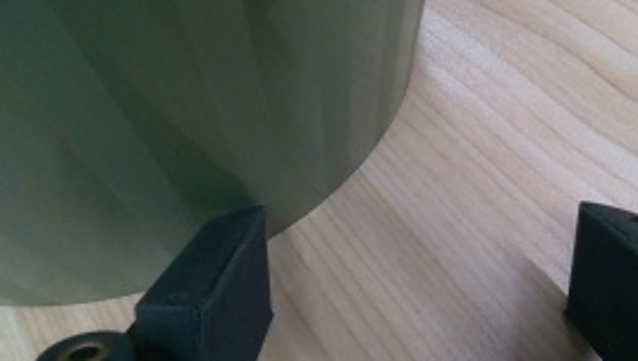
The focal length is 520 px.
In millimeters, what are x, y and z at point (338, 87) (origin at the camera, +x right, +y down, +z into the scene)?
(4, -17, 95)

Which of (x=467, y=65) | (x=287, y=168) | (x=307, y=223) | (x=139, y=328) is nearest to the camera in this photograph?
(x=139, y=328)

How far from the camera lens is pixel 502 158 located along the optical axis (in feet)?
0.397

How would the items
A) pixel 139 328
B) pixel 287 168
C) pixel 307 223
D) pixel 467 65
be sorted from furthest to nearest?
pixel 467 65
pixel 307 223
pixel 287 168
pixel 139 328

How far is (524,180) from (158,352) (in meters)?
0.089

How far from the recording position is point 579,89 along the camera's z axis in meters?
0.130

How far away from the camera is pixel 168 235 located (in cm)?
8.7

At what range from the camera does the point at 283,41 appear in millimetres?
77

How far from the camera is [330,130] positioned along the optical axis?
10.2 cm

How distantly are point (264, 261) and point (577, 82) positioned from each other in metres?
0.097

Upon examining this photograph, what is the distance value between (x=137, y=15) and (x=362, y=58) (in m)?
0.043

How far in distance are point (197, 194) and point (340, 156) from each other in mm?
39

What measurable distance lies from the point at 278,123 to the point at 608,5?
116mm

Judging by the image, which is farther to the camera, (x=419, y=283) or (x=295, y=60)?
(x=419, y=283)

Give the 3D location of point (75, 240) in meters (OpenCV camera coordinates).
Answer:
(-0.041, 0.010, 0.092)

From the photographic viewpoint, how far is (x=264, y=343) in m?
0.103

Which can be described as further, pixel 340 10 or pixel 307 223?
pixel 307 223

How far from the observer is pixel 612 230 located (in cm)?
7.5

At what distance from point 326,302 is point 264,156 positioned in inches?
1.34

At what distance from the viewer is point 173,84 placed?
0.237 feet

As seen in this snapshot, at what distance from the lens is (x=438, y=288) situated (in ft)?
0.345

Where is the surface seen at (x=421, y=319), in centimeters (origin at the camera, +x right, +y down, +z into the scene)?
(2.1, 2.8, 10.2)
